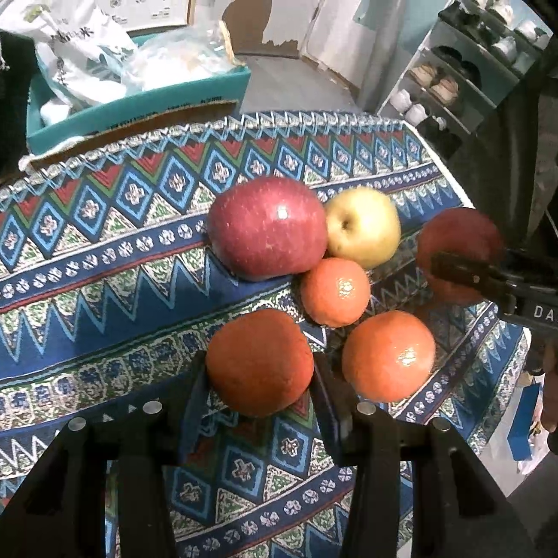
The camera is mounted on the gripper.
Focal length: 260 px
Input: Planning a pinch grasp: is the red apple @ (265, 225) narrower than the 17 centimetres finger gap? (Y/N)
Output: Y
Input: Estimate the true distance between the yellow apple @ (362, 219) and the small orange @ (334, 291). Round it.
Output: 5 centimetres
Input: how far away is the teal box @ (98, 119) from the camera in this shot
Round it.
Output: 24 centimetres
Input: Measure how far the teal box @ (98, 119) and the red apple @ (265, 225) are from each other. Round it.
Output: 30 centimetres
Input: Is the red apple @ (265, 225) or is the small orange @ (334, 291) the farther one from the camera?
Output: The small orange
